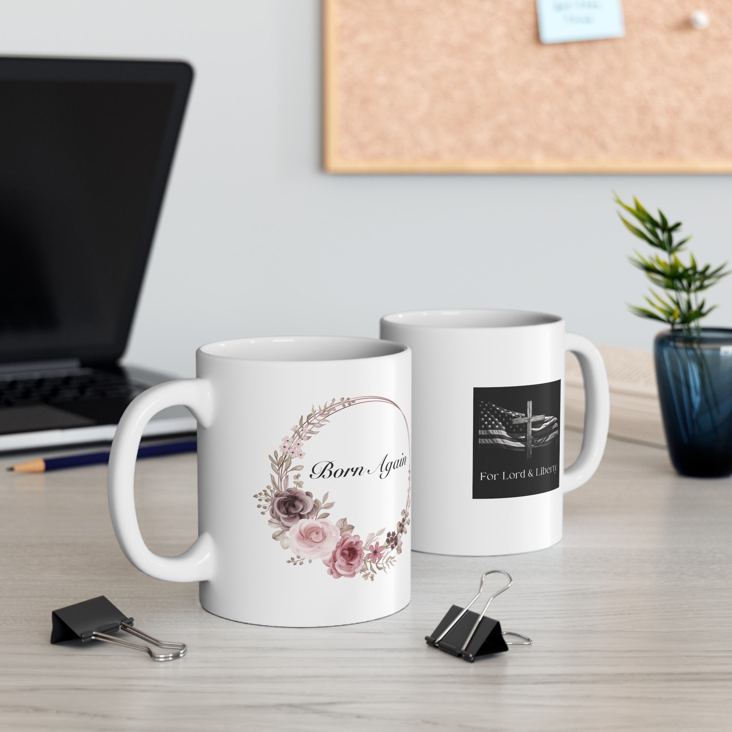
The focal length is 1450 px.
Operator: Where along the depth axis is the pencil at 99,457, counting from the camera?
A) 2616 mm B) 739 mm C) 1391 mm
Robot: B)
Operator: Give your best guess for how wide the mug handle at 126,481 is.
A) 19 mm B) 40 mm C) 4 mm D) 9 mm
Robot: B)
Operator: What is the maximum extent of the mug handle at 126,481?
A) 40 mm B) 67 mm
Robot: B)
